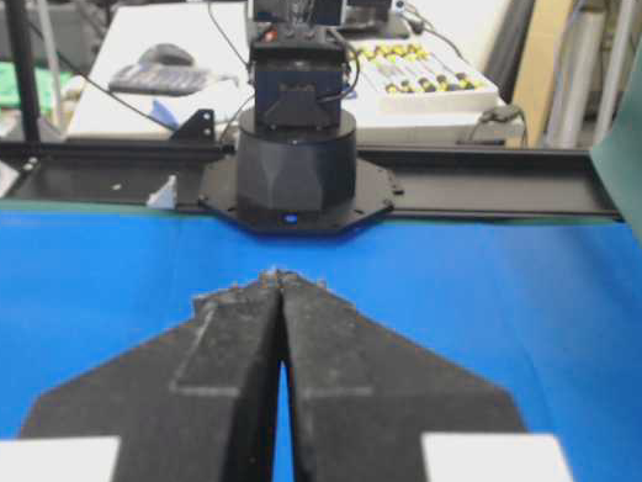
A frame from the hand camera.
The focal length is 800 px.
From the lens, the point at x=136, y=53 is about 1.369 m away.
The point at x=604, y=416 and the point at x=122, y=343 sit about 0.360 m from each other.
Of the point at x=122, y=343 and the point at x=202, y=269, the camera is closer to the point at x=122, y=343.
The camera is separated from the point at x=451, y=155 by 0.942 m.
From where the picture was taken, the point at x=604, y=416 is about 0.570 m away.
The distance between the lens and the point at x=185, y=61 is 1.315 m.
